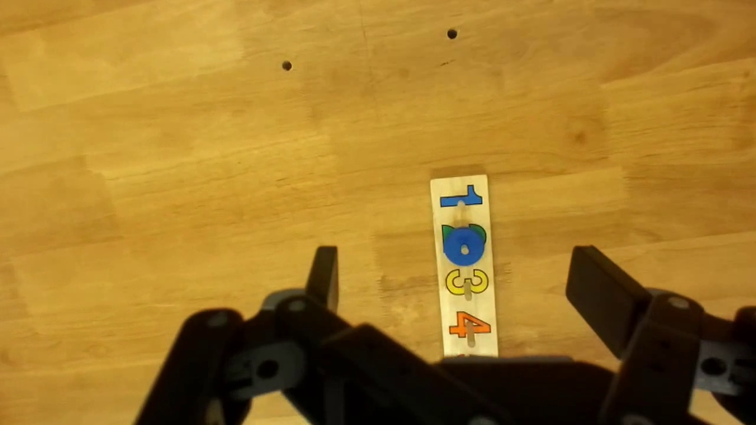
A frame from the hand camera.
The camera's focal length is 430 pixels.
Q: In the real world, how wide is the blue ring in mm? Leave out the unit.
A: 37
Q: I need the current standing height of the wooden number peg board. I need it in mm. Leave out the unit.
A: 15
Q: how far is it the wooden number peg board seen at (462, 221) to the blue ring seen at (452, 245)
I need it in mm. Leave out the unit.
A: 25
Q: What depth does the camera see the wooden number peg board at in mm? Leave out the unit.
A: 422
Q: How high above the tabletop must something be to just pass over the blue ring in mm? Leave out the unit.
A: 15
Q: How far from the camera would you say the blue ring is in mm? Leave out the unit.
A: 419
